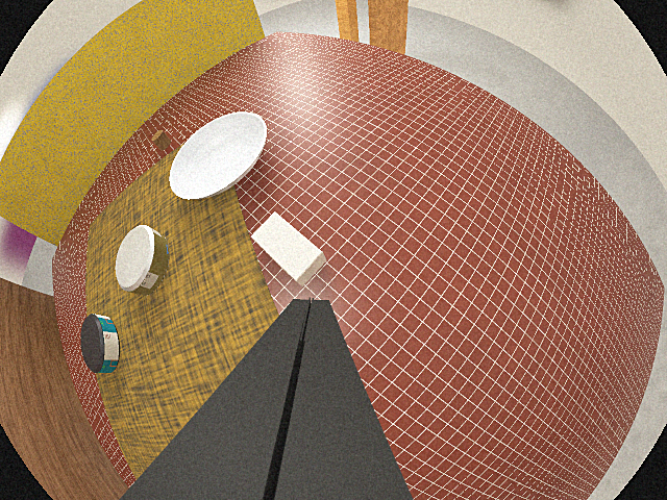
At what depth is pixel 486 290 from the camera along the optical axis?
7.42 inches

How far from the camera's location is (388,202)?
0.752 ft

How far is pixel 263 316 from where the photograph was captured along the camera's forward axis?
0.204 m

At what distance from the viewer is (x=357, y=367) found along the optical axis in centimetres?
18.2

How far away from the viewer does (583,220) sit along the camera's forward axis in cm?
19.2

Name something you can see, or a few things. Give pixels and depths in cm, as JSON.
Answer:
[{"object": "box", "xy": [289, 248], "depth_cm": 19.7}, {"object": "can", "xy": [142, 260], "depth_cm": 20.2}, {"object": "cylinder", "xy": [161, 140], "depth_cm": 29.8}, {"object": "bowl", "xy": [218, 155], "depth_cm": 27.8}]

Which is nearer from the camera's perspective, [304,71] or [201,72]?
[304,71]

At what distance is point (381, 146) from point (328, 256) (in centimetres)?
14.8

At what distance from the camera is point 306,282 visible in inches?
8.33

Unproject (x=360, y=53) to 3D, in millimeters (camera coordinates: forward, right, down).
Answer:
(349, 53, -391)

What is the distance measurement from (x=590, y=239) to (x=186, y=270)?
0.529m

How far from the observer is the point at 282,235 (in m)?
0.201

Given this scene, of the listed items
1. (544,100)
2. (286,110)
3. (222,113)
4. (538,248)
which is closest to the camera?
(538,248)

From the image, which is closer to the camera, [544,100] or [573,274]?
[573,274]

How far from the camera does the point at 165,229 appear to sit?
9.99 inches

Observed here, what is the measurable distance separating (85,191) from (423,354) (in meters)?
0.862

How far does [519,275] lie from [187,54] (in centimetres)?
85.1

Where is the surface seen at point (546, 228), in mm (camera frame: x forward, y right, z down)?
(198, 256, -26)
